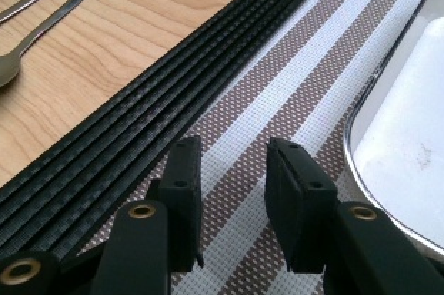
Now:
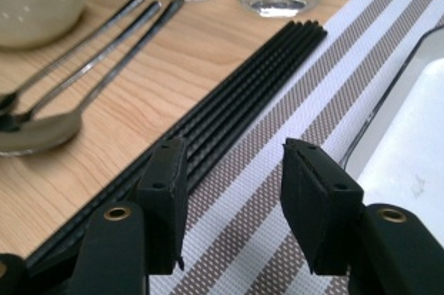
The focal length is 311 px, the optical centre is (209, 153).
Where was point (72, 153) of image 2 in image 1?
[5, 105]
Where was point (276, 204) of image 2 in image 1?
[262, 175]
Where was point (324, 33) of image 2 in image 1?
out of view
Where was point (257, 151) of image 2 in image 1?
[240, 111]
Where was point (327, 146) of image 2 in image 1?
[321, 108]
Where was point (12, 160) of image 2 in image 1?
out of view
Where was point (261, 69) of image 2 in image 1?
[246, 16]
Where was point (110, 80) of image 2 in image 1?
[60, 19]
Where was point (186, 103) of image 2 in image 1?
[154, 51]
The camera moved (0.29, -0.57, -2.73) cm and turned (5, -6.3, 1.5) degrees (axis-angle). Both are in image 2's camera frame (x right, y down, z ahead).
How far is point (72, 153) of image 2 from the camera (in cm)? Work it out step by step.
In image 1: (5, 105)
Lens distortion: small
Corrected for the turn = (5, 105) rotated by (-5, 6.3, -1.5) degrees = (52, 139)
Disparity in x = 52 - 72 = -20 px
Pixels from centre = 52 - 209 = -157 px
Depth = (focal length * move right - pixels from centre * move ahead) / disparity = (311 * 0.29 - (-157) * (-2.73)) / (-20) = (90.19 - 428.61) / (-20) = -338.42 / (-20) = 16.9 cm
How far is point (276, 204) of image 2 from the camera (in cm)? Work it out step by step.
In image 1: (262, 175)
Lens distortion: small
Corrected for the turn = (262, 175) rotated by (-5, 6.3, -1.5) degrees = (300, 202)
Disparity in x = 300 - 276 = 24 px
Pixels from centre = 300 - 209 = 91 px
Depth = (focal length * move right - pixels from centre * move ahead) / disparity = (311 * 0.29 - 91 * (-2.73)) / 24 = (90.19 - (-248.43)) / 24 = 338.62 / 24 = 14.1 cm
